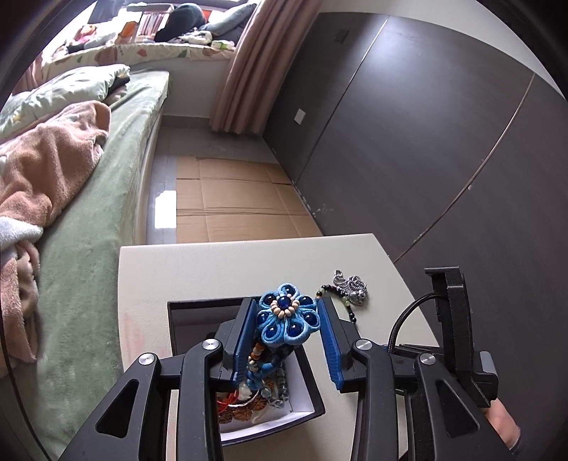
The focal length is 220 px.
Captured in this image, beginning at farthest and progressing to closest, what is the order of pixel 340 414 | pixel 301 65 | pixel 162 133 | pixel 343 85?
pixel 162 133
pixel 301 65
pixel 343 85
pixel 340 414

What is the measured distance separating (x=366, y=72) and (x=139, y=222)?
1.063m

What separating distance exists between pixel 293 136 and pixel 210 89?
699 millimetres

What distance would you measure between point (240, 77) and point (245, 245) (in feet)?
4.372

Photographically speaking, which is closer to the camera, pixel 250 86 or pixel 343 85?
pixel 343 85

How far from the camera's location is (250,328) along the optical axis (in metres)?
0.096

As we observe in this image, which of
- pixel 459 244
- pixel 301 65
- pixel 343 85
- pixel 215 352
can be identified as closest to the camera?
pixel 215 352

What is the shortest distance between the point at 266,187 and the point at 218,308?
107.4 cm

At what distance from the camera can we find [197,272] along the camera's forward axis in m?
0.233

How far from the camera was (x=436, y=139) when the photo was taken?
531 millimetres

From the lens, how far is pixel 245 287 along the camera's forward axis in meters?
0.247

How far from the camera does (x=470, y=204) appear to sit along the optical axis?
1.541ft

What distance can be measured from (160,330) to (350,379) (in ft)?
0.608

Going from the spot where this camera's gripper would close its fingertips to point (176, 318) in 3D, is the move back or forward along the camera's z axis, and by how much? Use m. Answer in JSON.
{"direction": "forward", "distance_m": 0.031}

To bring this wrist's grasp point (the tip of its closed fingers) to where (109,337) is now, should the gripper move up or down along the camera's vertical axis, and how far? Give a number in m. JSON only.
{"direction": "down", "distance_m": 0.054}

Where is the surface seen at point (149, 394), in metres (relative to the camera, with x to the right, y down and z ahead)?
(-0.043, 0.046, 0.047)

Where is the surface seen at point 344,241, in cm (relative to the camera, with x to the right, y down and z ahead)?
(10.2, -0.9, 37.3)

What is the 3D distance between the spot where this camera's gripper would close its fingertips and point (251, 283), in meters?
0.131

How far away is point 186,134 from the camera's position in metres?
1.253

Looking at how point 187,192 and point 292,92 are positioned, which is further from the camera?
point 292,92

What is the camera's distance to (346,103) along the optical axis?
0.846 meters

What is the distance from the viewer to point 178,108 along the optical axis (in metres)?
1.180

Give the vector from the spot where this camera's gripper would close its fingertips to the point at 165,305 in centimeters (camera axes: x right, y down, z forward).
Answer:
(-12.2, 2.5, 6.3)

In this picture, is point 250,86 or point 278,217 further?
point 250,86

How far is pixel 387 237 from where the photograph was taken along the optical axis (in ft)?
2.488

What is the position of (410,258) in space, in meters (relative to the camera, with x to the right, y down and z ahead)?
(0.436, 0.041, 0.679)

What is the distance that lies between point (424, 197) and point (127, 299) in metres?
0.792
